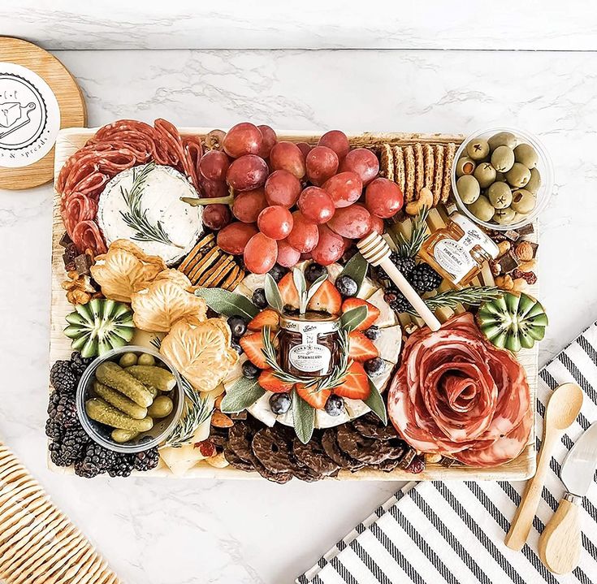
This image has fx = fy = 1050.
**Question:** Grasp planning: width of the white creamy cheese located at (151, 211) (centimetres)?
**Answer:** 7.6

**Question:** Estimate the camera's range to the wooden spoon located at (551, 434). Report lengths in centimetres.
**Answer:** 82.1

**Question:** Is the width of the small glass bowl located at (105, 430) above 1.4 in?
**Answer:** yep

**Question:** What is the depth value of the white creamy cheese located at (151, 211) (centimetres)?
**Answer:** 74.6

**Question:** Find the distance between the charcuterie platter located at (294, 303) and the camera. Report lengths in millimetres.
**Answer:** 750

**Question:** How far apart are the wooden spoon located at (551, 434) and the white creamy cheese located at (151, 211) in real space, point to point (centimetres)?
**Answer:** 35.4

